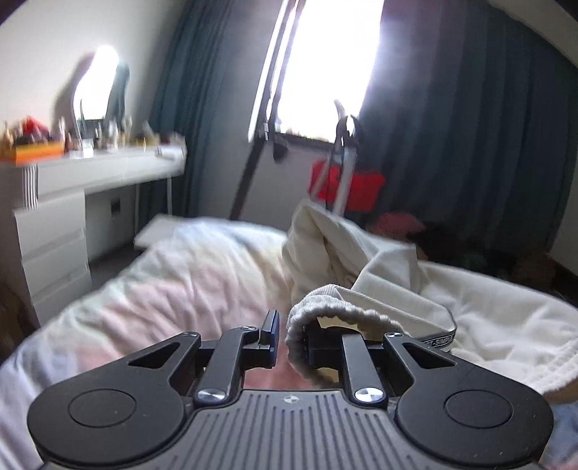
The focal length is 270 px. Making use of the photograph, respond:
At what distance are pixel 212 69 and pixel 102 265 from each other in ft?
4.93

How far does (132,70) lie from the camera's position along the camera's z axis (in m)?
1.21

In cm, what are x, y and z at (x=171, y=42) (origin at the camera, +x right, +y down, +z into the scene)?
(-88.2, -153.6, 138.6)

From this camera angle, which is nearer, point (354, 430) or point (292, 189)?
point (354, 430)

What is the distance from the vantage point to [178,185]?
1678mm

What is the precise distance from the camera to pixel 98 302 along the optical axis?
1.037 feet

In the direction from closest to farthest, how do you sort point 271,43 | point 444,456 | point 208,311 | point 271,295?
point 444,456 → point 208,311 → point 271,295 → point 271,43

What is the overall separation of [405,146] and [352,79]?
1.903 feet

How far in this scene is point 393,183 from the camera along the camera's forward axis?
1.51m

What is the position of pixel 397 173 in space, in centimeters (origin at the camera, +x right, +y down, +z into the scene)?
(64.2, -46.9, 148.9)

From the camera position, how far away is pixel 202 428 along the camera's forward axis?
0.05m

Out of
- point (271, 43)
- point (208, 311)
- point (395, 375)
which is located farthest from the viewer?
point (271, 43)

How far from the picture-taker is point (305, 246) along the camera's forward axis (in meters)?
0.47

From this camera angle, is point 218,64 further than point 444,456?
Yes

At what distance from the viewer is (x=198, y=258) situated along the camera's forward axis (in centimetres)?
45.4

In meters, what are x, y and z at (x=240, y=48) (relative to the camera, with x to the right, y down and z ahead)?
(-0.360, -1.434, 1.488)

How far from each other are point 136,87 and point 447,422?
198.9 cm

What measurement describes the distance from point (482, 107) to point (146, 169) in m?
2.06

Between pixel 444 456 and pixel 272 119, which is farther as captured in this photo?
pixel 272 119

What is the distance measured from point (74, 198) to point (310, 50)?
168.9cm

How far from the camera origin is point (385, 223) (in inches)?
53.84

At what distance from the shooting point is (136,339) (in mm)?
270

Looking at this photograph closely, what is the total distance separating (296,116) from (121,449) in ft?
6.15
